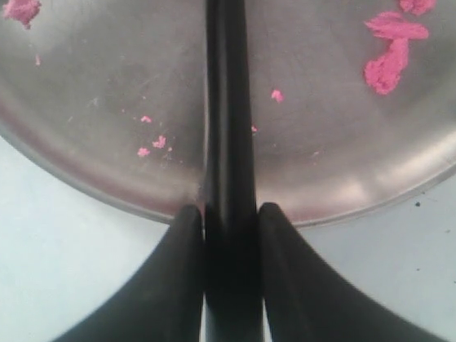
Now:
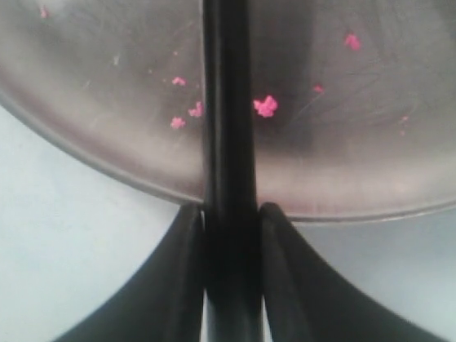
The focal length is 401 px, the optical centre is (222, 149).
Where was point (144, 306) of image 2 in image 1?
on the gripper
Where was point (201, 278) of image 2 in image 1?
on the gripper
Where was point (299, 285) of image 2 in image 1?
on the gripper
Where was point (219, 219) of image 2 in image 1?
on the gripper
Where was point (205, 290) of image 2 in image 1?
on the gripper
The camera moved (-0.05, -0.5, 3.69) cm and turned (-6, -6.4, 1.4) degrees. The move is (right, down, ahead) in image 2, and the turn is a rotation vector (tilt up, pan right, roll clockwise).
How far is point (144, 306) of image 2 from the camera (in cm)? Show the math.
Same point in image 1: it moves with the camera, so can't triangulate
Estimated depth ≈ 7.3 cm
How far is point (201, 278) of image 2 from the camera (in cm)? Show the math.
Same point in image 1: it moves with the camera, so can't triangulate
Estimated depth ≈ 8.2 cm
